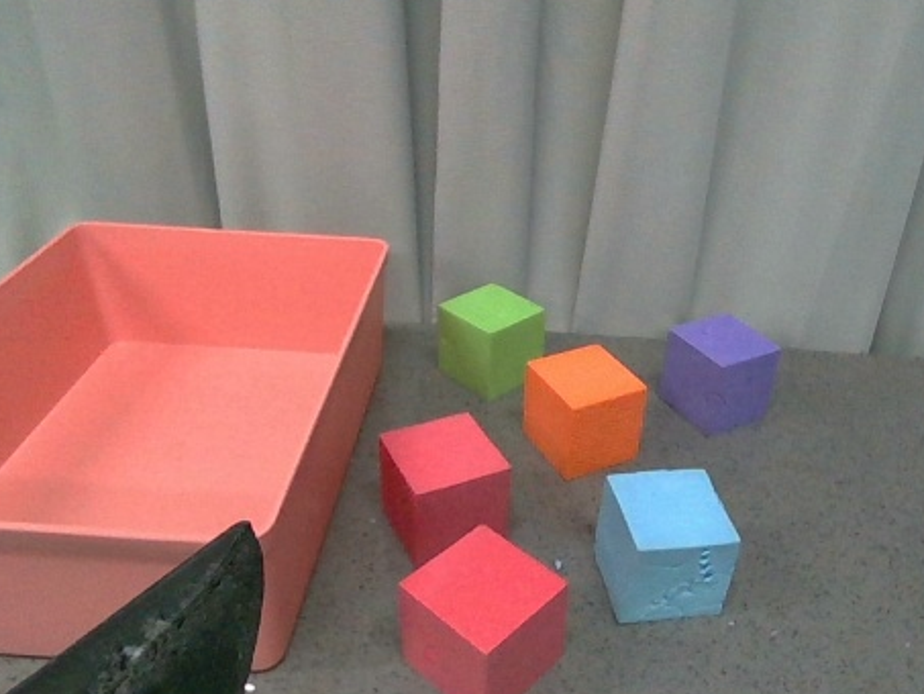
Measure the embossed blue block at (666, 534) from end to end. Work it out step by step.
True span: about 8.1 cm
Edge pixels: (660, 470), (674, 616)
Span in pixels = sqrt((674 - 660)^2 + (616 - 470)^2) = 147 px
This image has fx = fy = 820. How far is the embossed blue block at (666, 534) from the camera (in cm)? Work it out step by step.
Distance = focal length * true span / span in pixels = 820 * 8.1 / 147 = 45.2 cm
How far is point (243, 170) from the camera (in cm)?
65.7
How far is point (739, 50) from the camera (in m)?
0.599
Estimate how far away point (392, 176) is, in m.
0.652
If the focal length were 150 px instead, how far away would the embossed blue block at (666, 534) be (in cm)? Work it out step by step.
Distance = focal length * true span / span in pixels = 150 * 8.1 / 147 = 8.3 cm
